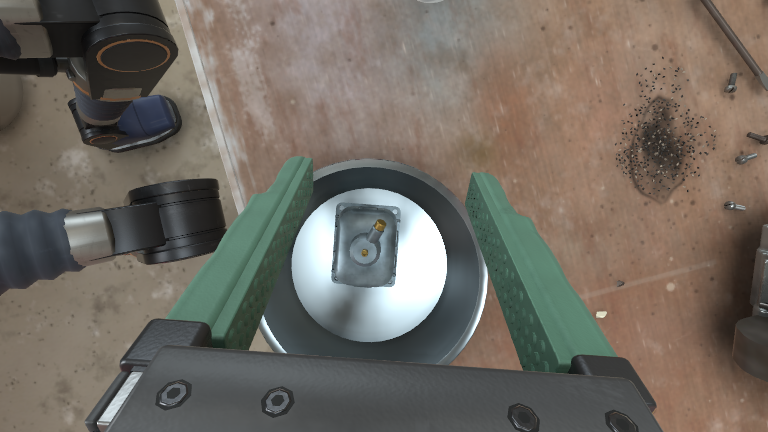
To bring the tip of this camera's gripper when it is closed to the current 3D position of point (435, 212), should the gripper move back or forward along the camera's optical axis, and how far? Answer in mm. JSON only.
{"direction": "forward", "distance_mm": 104}

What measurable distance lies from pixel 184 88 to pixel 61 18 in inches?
17.88

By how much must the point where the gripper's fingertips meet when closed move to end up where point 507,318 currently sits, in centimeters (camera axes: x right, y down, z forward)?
(3.3, 4.6, -5.9)

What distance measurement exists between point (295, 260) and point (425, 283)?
4.05 inches

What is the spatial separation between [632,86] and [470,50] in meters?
0.13

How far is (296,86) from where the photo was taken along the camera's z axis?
0.28 meters

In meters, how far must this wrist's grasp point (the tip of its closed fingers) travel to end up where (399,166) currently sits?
0.07

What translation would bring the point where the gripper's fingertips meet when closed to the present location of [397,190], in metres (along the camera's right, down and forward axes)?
(0.007, -0.004, 0.110)

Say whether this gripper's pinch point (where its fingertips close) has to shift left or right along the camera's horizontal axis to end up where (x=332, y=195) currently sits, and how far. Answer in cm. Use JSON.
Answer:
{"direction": "left", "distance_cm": 4.2}

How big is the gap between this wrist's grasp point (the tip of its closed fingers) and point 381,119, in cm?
12.9

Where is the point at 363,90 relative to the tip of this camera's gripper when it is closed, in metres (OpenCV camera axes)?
(-0.019, -0.080, 0.113)

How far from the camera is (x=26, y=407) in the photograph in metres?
0.91

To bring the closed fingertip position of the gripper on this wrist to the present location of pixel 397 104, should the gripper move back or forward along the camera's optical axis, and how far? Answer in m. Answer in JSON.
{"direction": "forward", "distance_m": 0.114}

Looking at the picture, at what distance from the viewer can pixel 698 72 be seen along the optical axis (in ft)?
0.94

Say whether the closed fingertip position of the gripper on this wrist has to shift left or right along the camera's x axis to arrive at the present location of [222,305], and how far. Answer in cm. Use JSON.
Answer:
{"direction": "left", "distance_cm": 4.0}

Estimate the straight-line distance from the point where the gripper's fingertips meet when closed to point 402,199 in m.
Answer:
0.12

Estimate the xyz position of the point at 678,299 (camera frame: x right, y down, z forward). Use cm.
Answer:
(23.8, 6.7, 29.7)

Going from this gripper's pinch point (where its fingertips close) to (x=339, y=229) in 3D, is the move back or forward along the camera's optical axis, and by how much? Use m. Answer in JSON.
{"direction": "forward", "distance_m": 0.091}

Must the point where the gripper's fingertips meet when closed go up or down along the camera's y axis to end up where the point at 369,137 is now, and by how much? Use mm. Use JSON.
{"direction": "up", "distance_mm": 45}

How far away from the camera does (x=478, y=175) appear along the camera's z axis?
161mm
